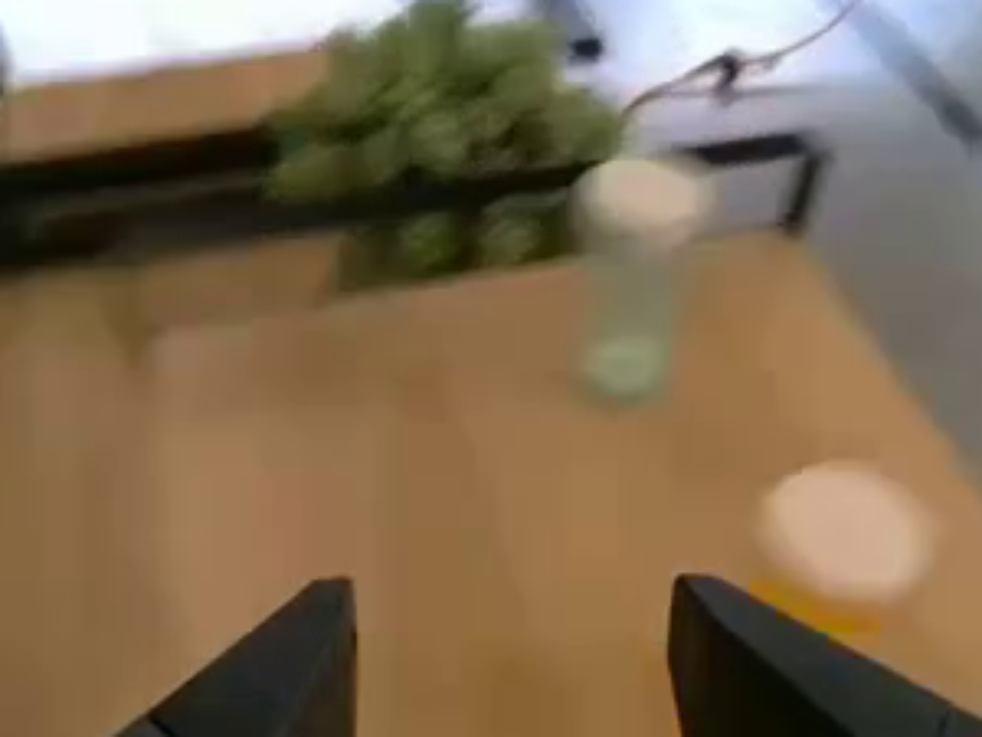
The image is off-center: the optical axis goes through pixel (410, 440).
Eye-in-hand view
What translation vector, in centimeters, points from the camera to the plant? Axes: x right, y up, z backward.
(0.5, 12.8, -40.9)

